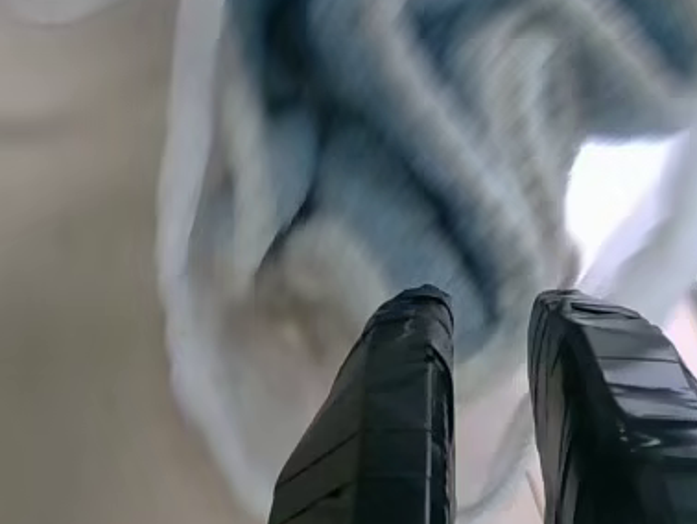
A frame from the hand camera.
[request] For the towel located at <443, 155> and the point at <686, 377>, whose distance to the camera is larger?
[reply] The towel located at <443, 155>.
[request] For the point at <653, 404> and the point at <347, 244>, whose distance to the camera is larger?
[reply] The point at <347, 244>.
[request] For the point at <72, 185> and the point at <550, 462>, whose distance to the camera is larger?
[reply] The point at <72, 185>.
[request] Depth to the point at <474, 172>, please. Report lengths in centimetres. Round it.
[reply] 12 cm.
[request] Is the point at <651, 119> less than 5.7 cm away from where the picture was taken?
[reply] Nope.
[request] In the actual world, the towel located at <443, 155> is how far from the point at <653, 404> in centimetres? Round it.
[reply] 7 cm.
